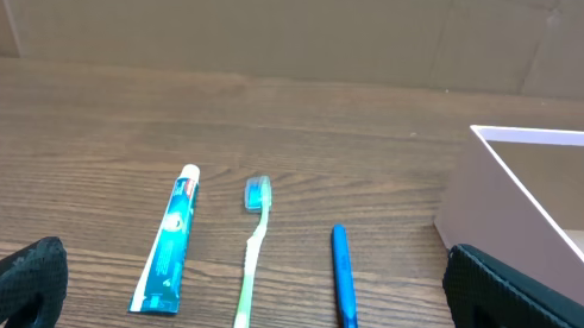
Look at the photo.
(1) The teal toothpaste tube seen at 158,287 sits toward which compass direction, east or west, if this photo was taken with the camera level and looking north?
(A) east
(B) west
Solution: B
(2) If the aim is to nudge the toothbrush seen at 259,184 so it ends up further from the teal toothpaste tube seen at 158,287, should the gripper contact the toothbrush seen at 259,184 on its right or left side from the camera's perspective?
(A) right
(B) left
Solution: B
